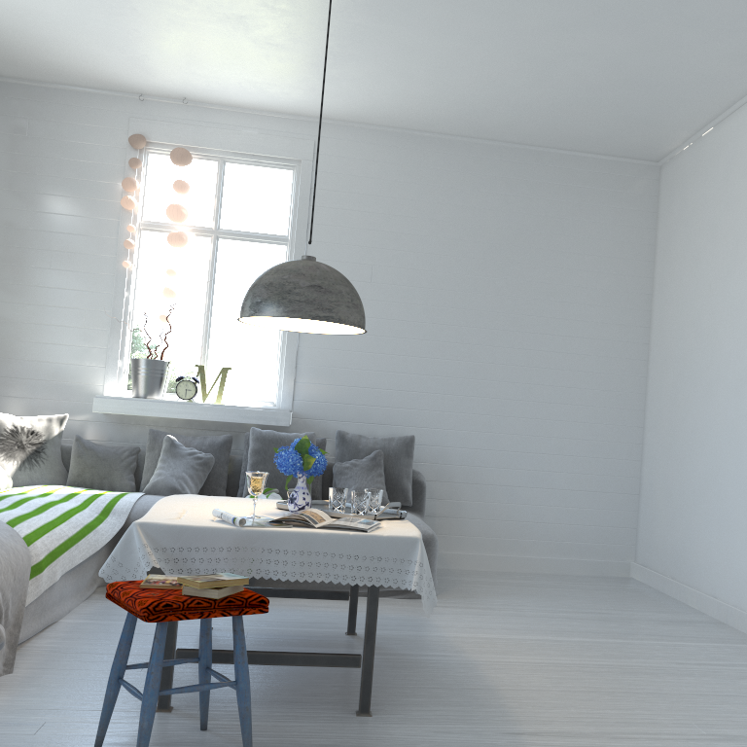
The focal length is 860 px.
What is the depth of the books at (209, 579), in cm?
285.3
